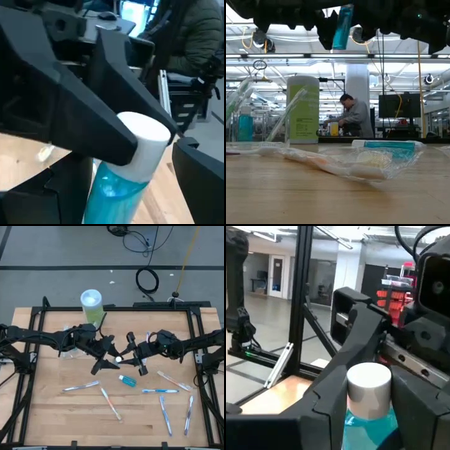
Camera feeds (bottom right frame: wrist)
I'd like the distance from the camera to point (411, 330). 0.15 m
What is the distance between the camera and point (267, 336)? 3.57 m
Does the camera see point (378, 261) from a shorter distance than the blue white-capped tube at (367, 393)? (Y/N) N
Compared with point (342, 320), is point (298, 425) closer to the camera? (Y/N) Y
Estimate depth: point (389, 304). 2.48 m
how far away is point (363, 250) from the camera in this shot 5.14 m
